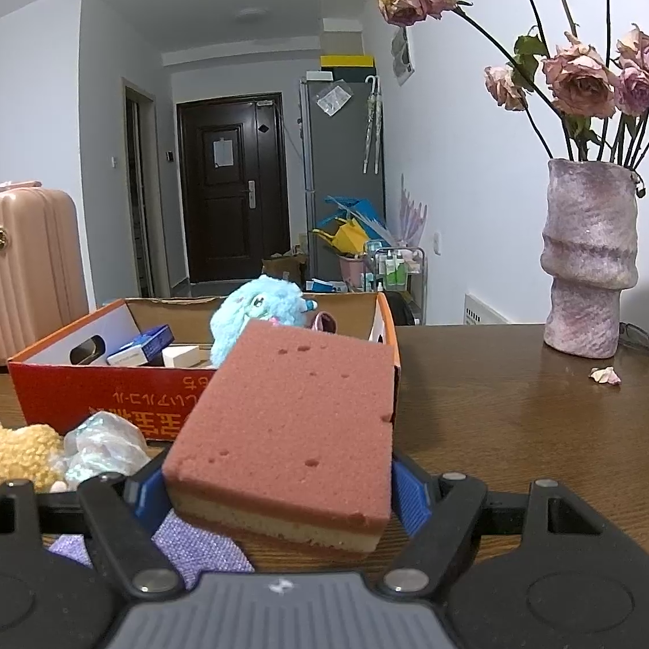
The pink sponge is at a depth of 13.0 cm.
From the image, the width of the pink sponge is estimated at 6.3 cm.
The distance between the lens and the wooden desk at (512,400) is 36.2 cm.
